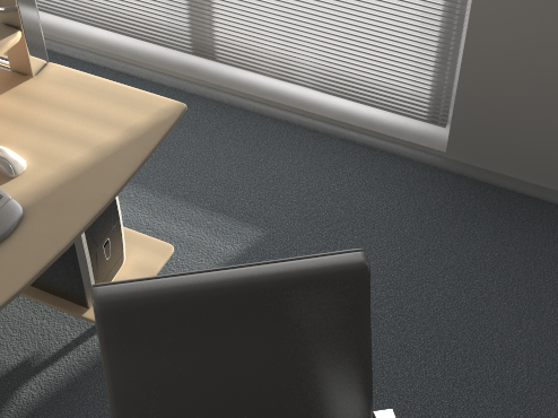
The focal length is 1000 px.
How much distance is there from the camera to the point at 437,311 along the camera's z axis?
2.98m

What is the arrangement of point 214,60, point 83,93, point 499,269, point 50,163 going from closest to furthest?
point 50,163 → point 83,93 → point 499,269 → point 214,60

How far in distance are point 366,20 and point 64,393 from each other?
1.47 m

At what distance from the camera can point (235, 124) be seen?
3.51 meters

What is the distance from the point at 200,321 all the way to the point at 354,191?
1.61 meters

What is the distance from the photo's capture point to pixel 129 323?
5.66 ft

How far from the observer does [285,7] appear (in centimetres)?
327

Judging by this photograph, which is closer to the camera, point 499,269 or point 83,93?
point 83,93

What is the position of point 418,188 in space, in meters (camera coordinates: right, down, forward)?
(0.45, -0.07, 3.31)

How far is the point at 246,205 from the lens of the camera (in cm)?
326

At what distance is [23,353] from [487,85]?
1.60 m

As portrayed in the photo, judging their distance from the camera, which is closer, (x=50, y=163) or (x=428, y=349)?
(x=50, y=163)

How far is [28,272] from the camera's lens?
214cm

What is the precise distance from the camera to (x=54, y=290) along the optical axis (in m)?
2.82

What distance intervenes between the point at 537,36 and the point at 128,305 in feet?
5.50

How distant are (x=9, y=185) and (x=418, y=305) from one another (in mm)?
1289

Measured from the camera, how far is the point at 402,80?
3.30 m

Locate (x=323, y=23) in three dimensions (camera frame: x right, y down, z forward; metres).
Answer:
(0.15, -0.61, 3.27)

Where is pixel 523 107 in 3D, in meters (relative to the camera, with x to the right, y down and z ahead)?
(0.74, -0.31, 3.09)

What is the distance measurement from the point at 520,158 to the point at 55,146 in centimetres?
155

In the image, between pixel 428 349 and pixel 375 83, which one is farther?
pixel 375 83

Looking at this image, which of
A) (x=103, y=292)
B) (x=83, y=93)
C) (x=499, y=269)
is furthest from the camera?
(x=499, y=269)

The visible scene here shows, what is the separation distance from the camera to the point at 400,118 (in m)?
3.46
